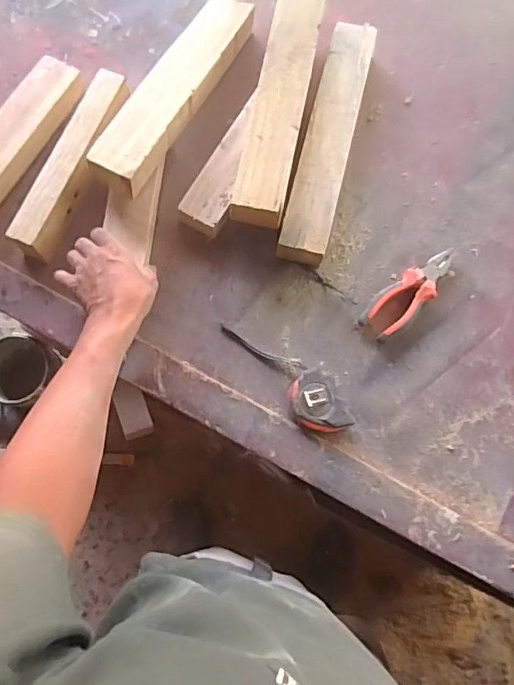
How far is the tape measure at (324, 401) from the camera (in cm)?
65.1
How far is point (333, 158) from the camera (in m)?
0.72
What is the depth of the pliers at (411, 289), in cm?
70.3
